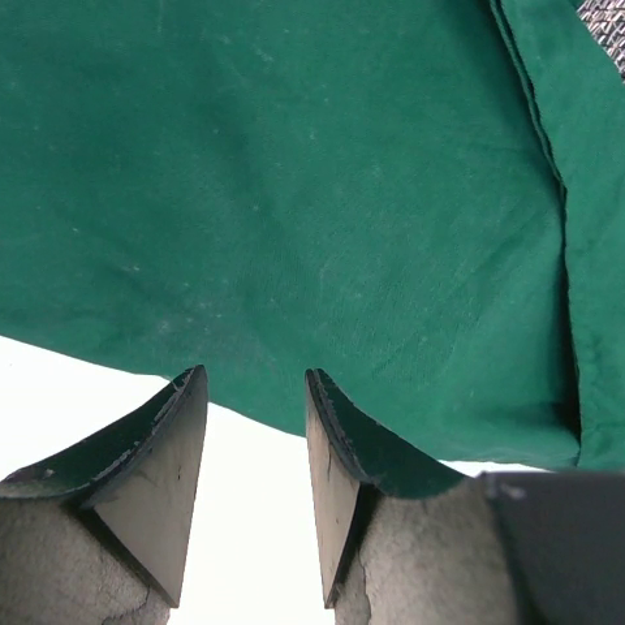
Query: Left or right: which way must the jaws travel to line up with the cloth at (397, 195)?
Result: right
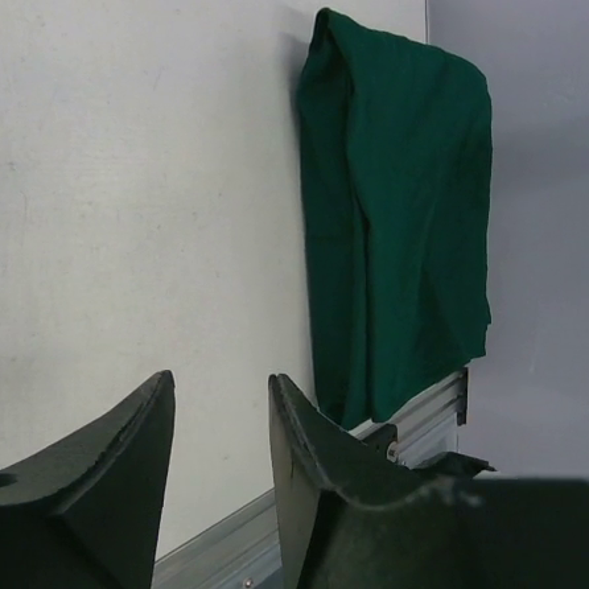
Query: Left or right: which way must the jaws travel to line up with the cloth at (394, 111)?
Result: right
